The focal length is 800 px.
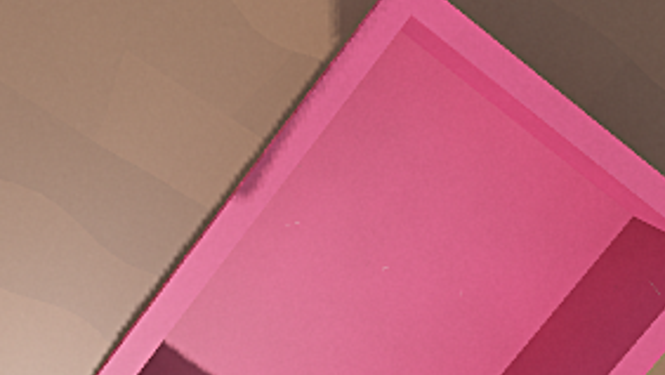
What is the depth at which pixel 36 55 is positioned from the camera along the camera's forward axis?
18.6cm

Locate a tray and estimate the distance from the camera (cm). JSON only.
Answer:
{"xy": [373, 345], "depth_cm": 19.5}

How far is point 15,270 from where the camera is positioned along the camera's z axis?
193 mm

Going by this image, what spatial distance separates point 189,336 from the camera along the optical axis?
193 mm

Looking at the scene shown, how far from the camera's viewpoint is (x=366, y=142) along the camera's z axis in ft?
0.61
